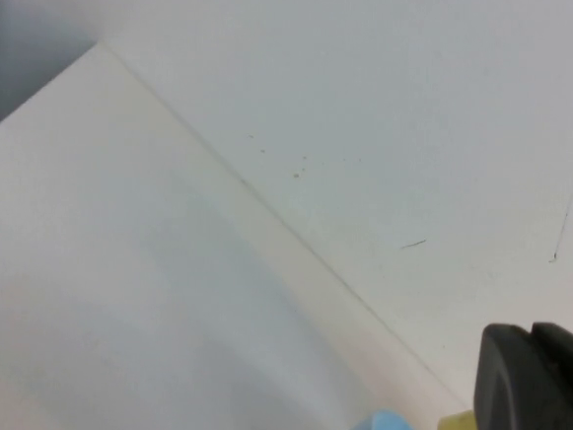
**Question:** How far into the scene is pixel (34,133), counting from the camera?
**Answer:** 14.4 inches.

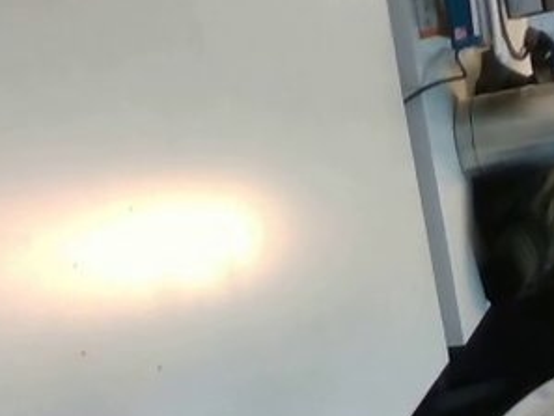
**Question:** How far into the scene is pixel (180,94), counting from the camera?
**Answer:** 22.2 inches.

